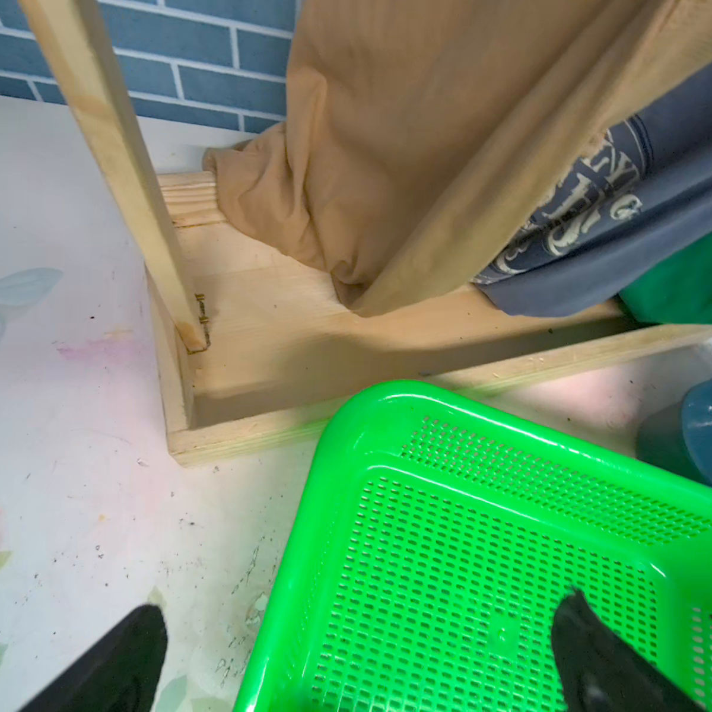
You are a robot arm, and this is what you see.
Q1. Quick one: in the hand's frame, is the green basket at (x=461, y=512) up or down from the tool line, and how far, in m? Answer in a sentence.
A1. The gripper's vertical error to the green basket at (x=461, y=512), expressed in its own frame, is 0.161 meters down.

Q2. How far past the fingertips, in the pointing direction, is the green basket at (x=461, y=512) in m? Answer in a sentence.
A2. Along the tool axis, the green basket sits beyond the tool tip by 0.196 meters.

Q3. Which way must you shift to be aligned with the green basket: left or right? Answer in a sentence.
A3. Horizontally, the green basket is offset from the gripper to the right.

